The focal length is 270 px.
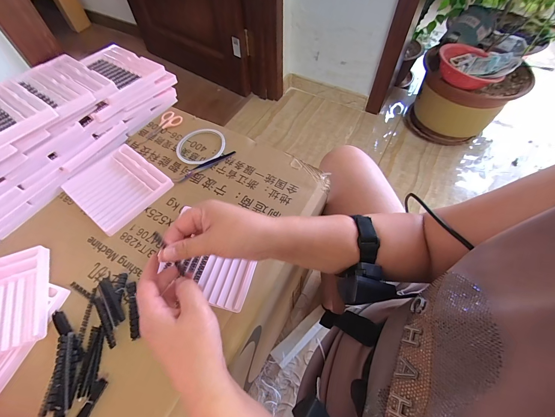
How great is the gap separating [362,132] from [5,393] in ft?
4.648

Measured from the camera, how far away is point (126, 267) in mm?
411

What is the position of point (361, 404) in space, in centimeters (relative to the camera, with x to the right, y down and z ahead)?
(9.6, 22.4, 31.3)

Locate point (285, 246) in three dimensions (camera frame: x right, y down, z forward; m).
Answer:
(0.009, 0.045, 0.322)

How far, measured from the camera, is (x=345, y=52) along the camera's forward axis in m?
1.274

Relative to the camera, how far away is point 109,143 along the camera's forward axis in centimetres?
52.4

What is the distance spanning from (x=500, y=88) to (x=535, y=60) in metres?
1.404

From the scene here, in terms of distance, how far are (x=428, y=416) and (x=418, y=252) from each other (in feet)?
0.585

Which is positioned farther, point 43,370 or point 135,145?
point 135,145

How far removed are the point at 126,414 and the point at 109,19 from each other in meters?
2.506

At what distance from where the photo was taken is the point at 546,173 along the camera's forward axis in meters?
0.266

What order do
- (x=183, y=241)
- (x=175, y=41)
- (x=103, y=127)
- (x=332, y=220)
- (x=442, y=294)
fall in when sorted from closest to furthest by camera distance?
(x=442, y=294)
(x=183, y=241)
(x=332, y=220)
(x=103, y=127)
(x=175, y=41)

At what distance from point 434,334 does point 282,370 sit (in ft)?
2.126

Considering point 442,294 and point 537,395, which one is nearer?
point 537,395

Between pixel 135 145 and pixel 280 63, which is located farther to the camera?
pixel 280 63

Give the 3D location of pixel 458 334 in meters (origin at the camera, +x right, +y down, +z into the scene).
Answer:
(0.157, 0.109, 0.237)

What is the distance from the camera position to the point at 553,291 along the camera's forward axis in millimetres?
191

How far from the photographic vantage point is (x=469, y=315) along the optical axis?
23.4 centimetres

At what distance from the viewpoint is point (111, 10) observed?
6.257ft

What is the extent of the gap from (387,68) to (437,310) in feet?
4.140

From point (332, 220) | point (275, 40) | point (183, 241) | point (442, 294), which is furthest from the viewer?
point (275, 40)

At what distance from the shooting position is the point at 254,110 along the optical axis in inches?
57.00

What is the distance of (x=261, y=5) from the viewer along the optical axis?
116.2cm
